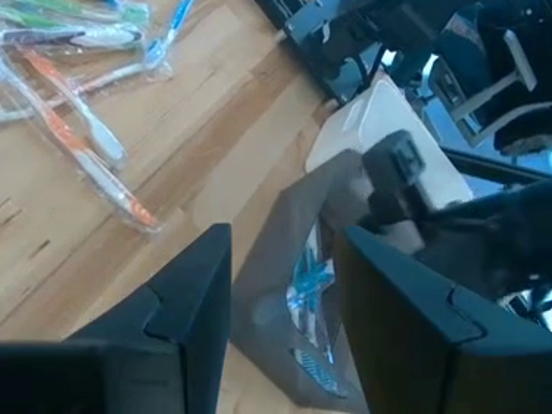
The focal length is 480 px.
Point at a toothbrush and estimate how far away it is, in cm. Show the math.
Position in the image: (108, 146)
Edge pixels: (36, 53), (123, 165)
Span in pixels = √((123 − 36)² + (165 − 53)²) = 142 px
Actual span ≈ 10.3 cm
Depth = focal length × actual span ÷ span in pixels = 480 × 10.3 ÷ 142 = 34.8 cm
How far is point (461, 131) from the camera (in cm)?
224.8
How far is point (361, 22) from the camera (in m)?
0.552
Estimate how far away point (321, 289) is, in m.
0.438
